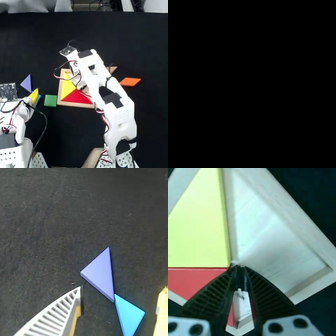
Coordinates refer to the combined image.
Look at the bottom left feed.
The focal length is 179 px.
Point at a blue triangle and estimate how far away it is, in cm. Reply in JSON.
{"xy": [128, 316], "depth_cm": 17.3}
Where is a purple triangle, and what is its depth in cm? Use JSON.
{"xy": [99, 274], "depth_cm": 19.3}
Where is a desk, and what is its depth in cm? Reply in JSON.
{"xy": [29, 214], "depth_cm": 25.3}
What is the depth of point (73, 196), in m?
0.27
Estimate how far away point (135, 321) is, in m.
0.17
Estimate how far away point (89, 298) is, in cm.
18.8
